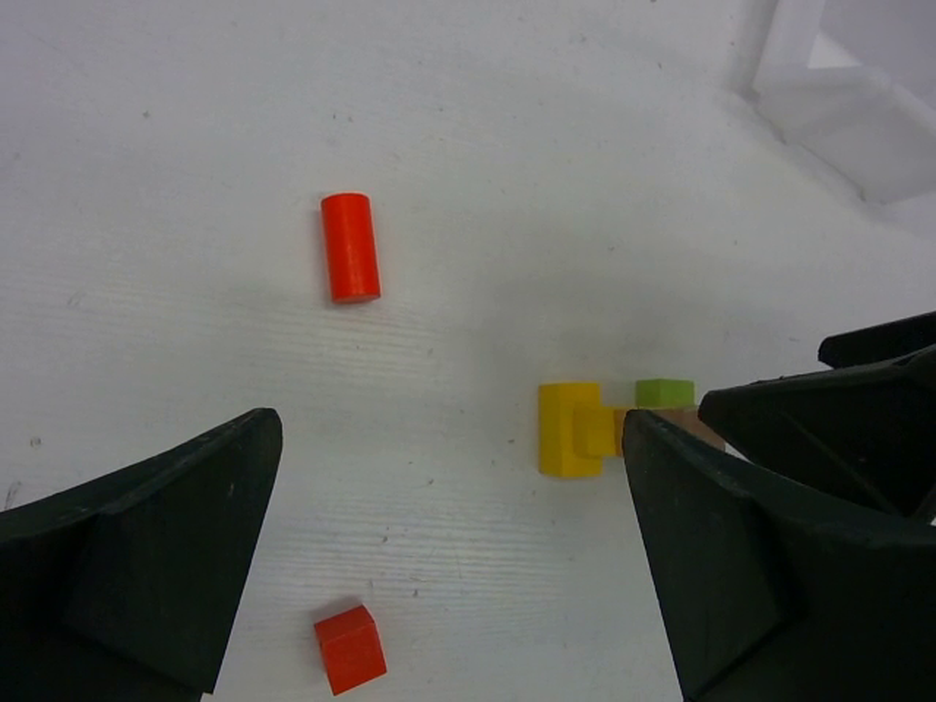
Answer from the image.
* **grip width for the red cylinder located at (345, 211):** 2.3 centimetres
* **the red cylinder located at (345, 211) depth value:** 27.1 centimetres
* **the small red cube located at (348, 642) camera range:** 25.2 centimetres
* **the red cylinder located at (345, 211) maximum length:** 5.2 centimetres
